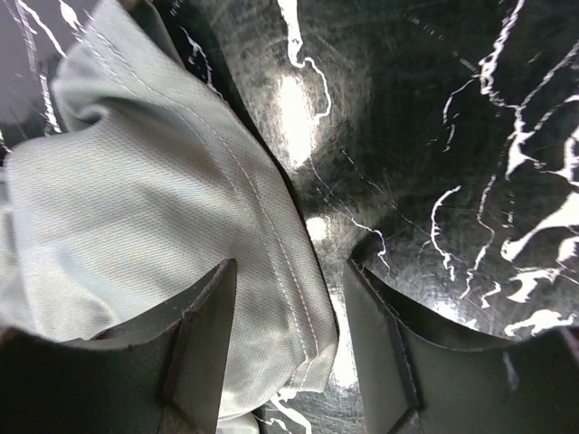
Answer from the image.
<question>Find the distance between the spot at pixel column 61, row 48 and the camera. Use millimeters.</question>
<answer>149 millimetres</answer>
<question>what is the distance from camera to the spot at pixel column 308, row 83 minus the distance to the spot at pixel column 45, row 412
Use millimeters.</question>
<answer>78 millimetres</answer>
<question>Judge whether the spot at pixel column 45, row 139 lies more than 200 millimetres away from the camera. Reply YES or NO.</question>
<answer>NO</answer>
